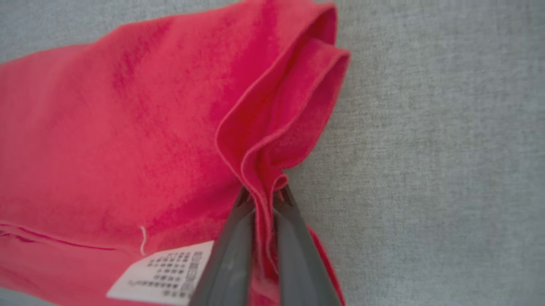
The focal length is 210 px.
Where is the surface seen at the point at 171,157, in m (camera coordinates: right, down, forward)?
(-0.045, 0.003, 0.093)

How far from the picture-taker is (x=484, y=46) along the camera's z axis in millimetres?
71

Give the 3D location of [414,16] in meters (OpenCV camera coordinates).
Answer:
(0.052, -0.050, 0.075)

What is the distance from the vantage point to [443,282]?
3.28 inches

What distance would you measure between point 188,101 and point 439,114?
99 millimetres

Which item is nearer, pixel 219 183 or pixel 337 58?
pixel 337 58

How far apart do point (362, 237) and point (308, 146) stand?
4.5cm

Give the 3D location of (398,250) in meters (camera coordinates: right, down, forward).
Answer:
(0.052, 0.041, 0.085)

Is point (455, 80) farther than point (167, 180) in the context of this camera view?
No

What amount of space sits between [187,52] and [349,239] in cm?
10.2

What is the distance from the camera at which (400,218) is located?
3.27 inches

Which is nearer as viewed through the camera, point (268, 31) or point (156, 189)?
point (268, 31)

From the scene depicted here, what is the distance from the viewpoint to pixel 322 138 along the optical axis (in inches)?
3.33

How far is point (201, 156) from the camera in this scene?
0.091 m

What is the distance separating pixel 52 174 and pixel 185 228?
8.1 centimetres

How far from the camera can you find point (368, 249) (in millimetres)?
87

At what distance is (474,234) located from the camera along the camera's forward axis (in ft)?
0.260

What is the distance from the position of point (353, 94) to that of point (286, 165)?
3.8 centimetres

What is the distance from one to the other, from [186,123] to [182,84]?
0.65 inches

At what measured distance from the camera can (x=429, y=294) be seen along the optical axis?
0.085 metres

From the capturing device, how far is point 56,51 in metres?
0.094
